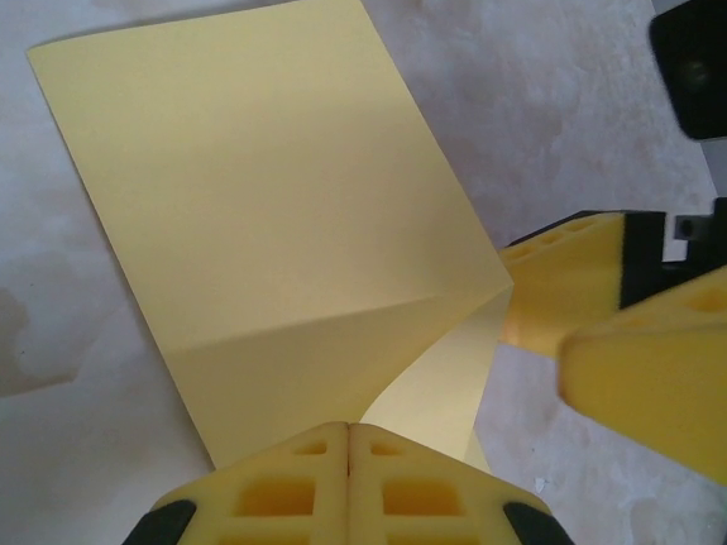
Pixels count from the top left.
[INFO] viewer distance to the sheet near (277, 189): 14.6 centimeters
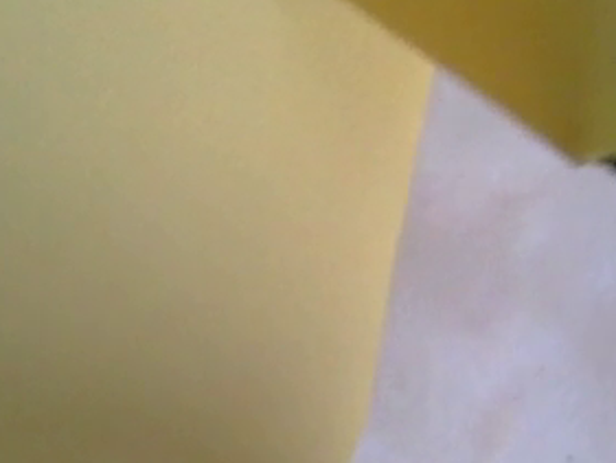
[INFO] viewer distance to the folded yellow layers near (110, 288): 7.5 centimeters
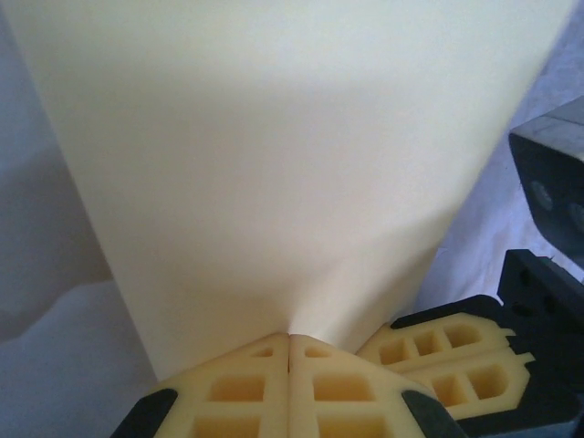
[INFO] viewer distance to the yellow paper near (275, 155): 7.6 centimeters
